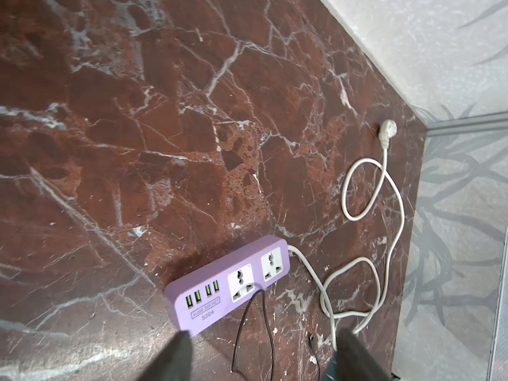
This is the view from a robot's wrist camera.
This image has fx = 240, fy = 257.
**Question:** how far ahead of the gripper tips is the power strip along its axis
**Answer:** 13.6 cm.

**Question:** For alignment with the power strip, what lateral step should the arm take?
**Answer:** Left by 5.0 cm.

